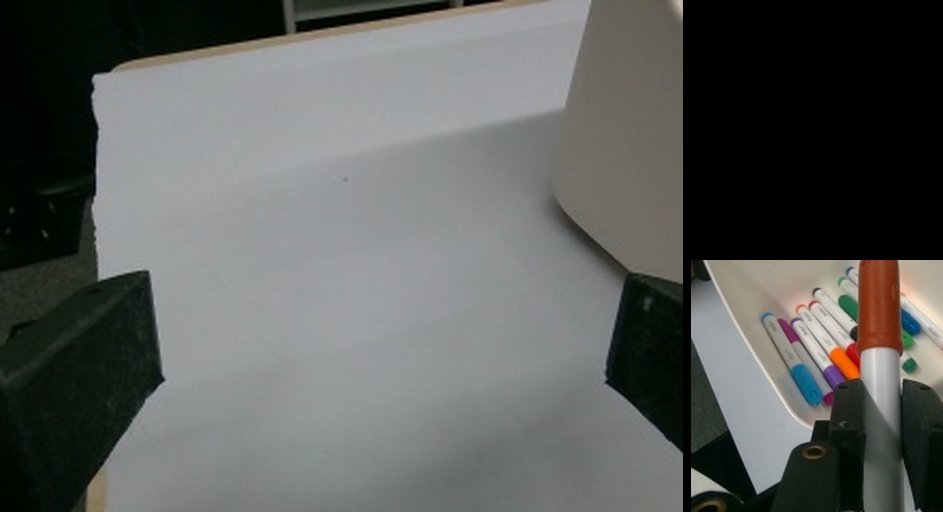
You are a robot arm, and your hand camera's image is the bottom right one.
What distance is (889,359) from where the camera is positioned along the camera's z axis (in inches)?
3.84

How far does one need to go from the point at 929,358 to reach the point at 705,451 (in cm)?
34.2

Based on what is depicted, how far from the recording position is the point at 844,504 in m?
0.08

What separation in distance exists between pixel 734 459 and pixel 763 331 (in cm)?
19.3

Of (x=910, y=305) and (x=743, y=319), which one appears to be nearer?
(x=743, y=319)

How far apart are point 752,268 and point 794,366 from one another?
11.7 centimetres

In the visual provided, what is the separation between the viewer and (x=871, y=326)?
4.07 inches

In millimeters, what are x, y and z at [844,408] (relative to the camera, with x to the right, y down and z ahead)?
(8, 6, 83)

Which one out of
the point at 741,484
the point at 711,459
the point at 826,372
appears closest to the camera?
the point at 826,372

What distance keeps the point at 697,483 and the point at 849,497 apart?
386mm

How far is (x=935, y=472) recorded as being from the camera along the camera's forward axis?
0.230 feet

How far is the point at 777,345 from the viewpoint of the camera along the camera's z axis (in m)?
0.34

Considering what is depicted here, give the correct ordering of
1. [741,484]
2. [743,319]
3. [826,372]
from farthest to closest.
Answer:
1. [741,484]
2. [826,372]
3. [743,319]

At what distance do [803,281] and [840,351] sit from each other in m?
0.11

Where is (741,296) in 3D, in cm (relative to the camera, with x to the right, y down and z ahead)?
(-7.5, -9.1, 31.7)

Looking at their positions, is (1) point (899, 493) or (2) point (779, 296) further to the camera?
(2) point (779, 296)

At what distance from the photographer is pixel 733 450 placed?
17.74 inches

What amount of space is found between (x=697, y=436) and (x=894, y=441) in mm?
1211

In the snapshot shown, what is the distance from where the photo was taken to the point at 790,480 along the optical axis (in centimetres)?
6.1

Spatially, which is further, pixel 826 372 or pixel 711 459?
pixel 711 459

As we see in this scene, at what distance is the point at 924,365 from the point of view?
30.5cm

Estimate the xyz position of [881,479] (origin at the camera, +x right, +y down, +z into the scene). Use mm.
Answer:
(18, 27, 85)

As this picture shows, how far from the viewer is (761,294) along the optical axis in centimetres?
35.6
